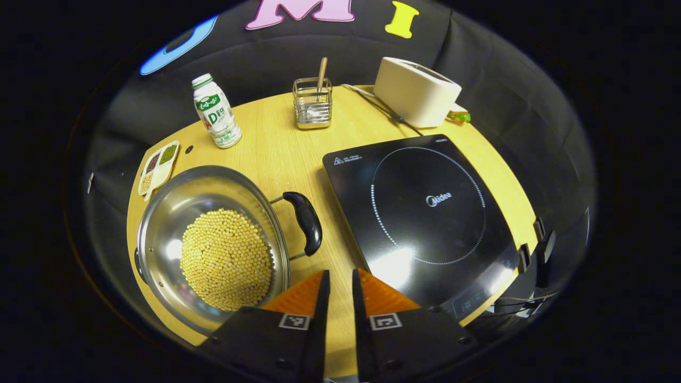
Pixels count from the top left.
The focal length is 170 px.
The estimated distance from the white toaster seen at 416,92 to the induction cooktop seen at 422,213 is 11.2 inches.
The estimated depth of the spot at 205,236 from the camera is 7.8 inches.
A straight line from the spot at 235,214 to the milk bottle seen at 216,110 would be 8.5 inches long.
Seen from the camera, of the milk bottle seen at 216,110 and the white toaster seen at 416,92 the further one is the white toaster.
The spot at 233,157 and the spot at 434,113 are 17.0 inches apart.
